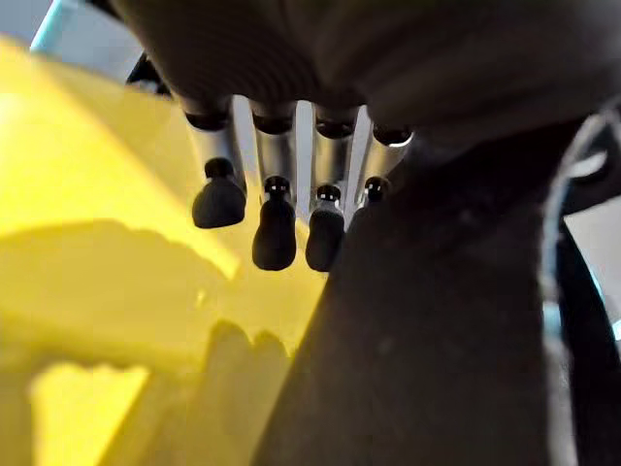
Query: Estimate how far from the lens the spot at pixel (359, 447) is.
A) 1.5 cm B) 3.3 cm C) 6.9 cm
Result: C) 6.9 cm
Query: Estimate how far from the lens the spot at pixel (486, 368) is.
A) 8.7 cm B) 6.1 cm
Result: B) 6.1 cm
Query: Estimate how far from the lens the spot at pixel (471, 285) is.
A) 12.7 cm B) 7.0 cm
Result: B) 7.0 cm
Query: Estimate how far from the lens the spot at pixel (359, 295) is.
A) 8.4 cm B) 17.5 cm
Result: A) 8.4 cm
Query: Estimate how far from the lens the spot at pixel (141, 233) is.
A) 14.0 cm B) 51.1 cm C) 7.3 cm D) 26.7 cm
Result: A) 14.0 cm
